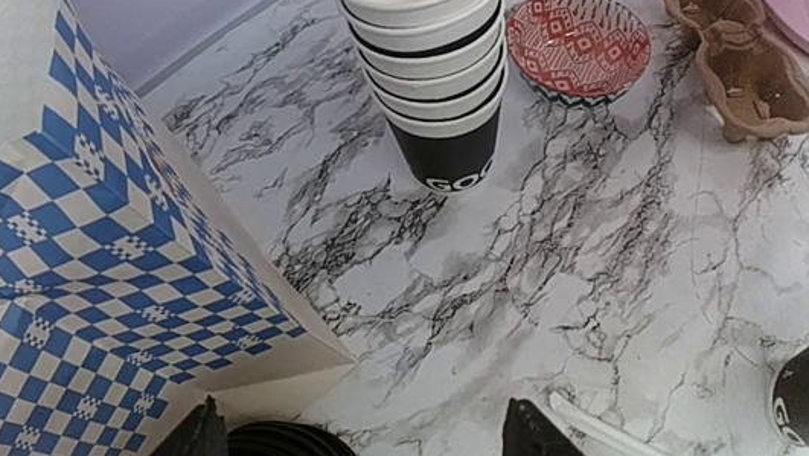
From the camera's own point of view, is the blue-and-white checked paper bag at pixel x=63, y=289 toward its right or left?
left
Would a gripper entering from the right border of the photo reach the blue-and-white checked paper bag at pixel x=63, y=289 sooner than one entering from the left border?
no
